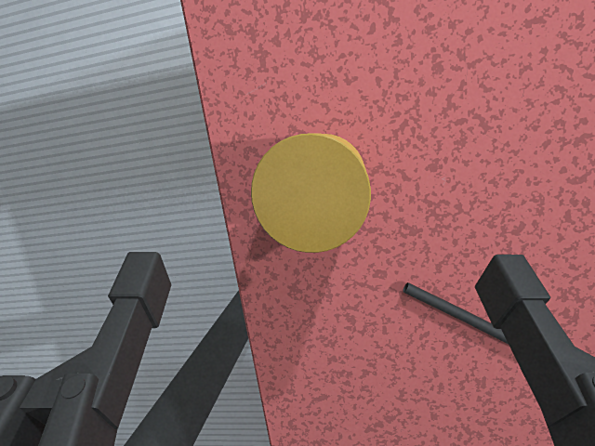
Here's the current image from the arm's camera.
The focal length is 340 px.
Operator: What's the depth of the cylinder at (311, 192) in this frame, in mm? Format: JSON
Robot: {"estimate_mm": 129}
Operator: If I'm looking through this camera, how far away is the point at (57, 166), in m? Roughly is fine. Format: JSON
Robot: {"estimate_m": 1.13}
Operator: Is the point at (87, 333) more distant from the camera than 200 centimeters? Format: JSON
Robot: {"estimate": false}
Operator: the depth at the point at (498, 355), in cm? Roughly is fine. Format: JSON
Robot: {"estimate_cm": 19}
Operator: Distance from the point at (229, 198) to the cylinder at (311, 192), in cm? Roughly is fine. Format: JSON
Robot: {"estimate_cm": 8}
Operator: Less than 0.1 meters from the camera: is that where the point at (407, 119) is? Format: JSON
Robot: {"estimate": false}
